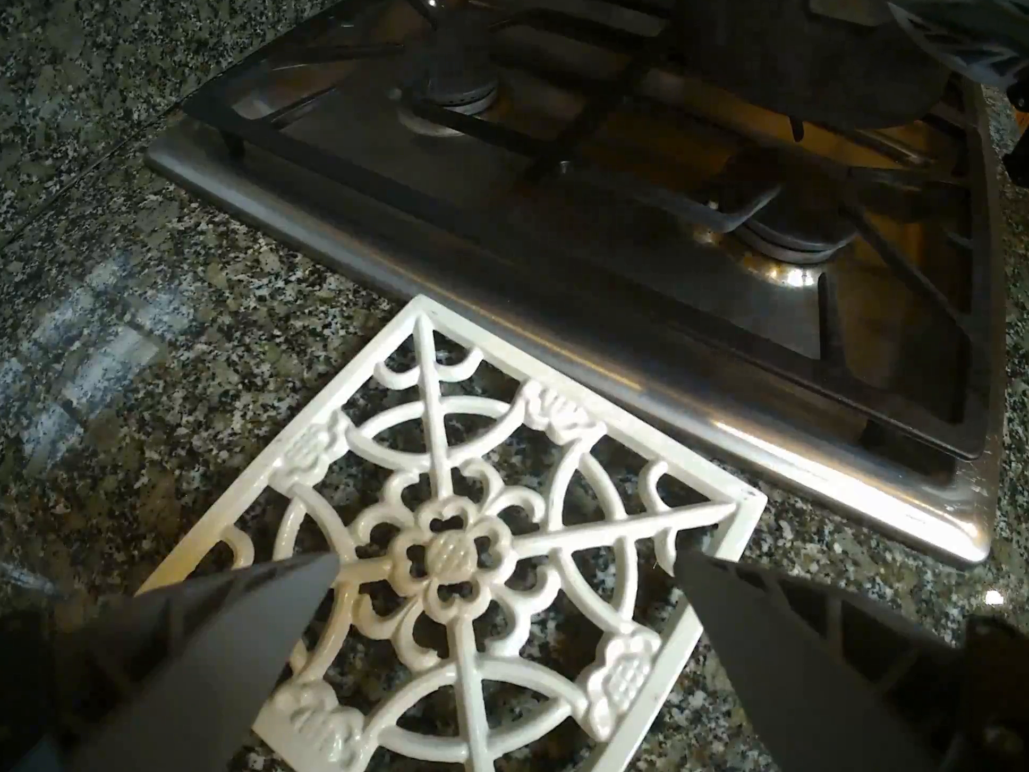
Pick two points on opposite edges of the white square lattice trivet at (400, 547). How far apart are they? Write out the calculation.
Physical size ≈ 17.1 cm
Edges: (264, 449), (649, 726)
Size in pixels = √((649 − 264)² + (726 − 449)²) = 474 px
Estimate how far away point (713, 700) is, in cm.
17.6
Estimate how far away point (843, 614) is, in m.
0.074
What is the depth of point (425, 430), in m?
0.204
